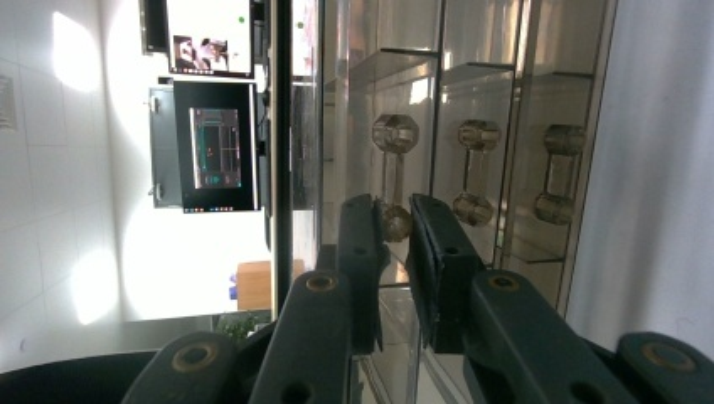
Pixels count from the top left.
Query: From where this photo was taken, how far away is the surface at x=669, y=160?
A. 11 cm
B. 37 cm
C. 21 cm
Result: A.
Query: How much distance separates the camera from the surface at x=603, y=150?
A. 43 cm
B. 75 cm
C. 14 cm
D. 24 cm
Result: C.
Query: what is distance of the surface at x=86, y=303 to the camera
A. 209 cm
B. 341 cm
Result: B.
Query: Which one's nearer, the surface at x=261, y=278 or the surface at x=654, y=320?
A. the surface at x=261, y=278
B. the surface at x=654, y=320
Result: B.
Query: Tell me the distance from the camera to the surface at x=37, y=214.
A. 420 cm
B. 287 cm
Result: B.
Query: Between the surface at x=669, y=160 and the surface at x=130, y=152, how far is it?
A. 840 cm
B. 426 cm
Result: B.
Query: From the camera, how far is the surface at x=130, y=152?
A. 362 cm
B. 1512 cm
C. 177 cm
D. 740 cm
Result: A.
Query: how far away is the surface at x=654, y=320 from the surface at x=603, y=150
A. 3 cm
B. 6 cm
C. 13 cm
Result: B.
